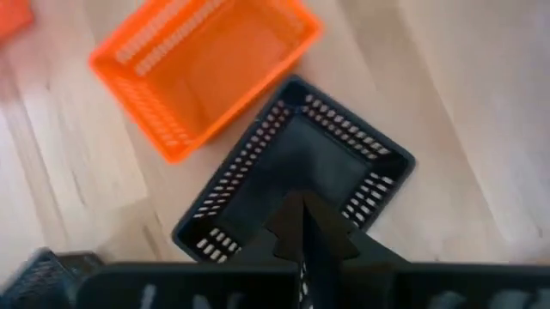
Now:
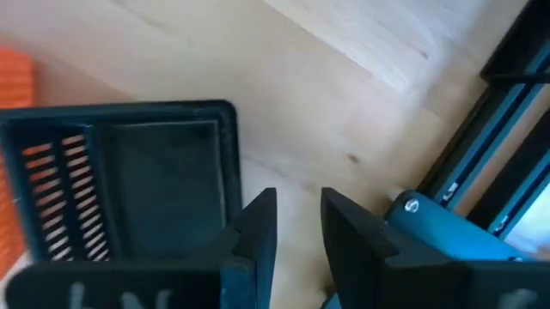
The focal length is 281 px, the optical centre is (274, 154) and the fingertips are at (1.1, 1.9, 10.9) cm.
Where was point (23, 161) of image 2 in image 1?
[274, 105]
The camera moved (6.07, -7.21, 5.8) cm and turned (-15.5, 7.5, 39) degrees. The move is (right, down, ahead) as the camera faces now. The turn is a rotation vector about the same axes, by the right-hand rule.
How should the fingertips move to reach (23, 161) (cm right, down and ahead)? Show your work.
In image 1: (274, 105)
Lens distortion: small
Without the rotation = (274, 105) rotated by (15.5, -7.5, -39) degrees = (177, 51)
Disparity in x = 177 - 23 = 154 px
Pixels from centre = 177 - 274 = -97 px
Depth = (focal length * move right - pixels from centre * move ahead) / disparity = (281 * 6.07 - (-97) * 5.8) / 154 = (1705.67 - (-562.6)) / 154 = 2268.27 / 154 = 14.7 cm
Right of the camera ≈ -13.3 cm
Down from the camera ≈ 0.4 cm
Offset = (right, down, depth) - fingertips = (-13.3, 0.4, 14.7) - (1.1, 1.9, 10.9) = (-14.4, -1.5, 3.8) cm
Between the fingers? no
